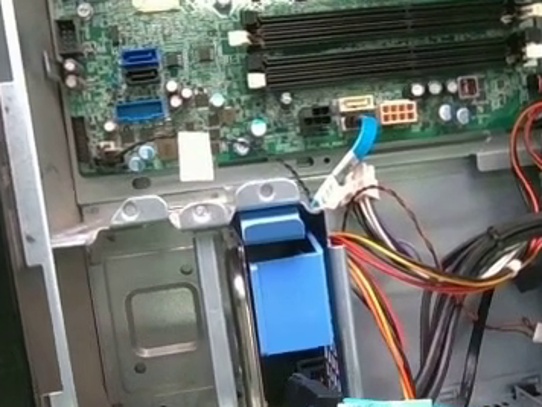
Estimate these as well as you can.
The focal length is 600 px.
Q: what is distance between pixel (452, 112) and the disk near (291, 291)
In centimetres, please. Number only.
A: 19.0
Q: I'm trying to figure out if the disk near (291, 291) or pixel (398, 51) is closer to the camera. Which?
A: disk near (291, 291)
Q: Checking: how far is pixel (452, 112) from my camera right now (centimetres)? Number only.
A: 31.8
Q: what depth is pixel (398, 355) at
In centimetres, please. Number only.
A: 26.4
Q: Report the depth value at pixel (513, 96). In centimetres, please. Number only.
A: 32.4
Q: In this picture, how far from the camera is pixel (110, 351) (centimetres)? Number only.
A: 31.8
